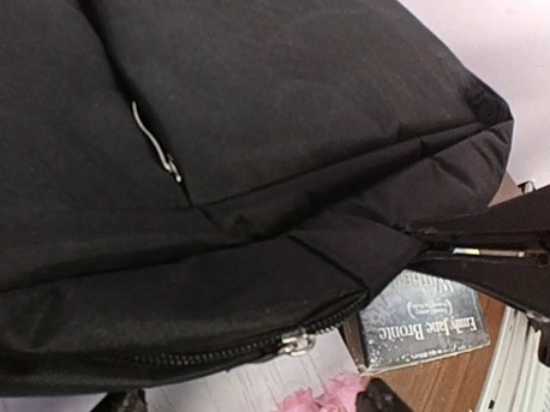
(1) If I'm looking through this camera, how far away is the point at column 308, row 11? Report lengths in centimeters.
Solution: around 21 cm
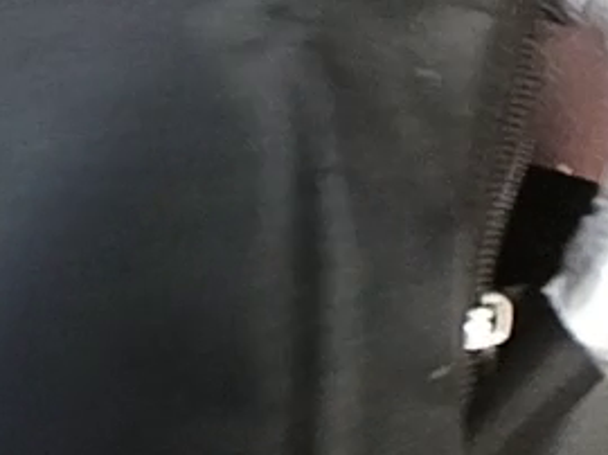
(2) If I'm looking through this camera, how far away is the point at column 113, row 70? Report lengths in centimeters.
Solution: around 10 cm
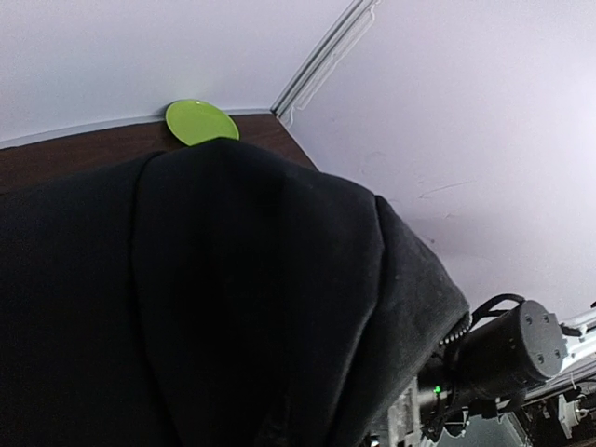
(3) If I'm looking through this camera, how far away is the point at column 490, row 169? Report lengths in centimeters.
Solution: around 56 cm
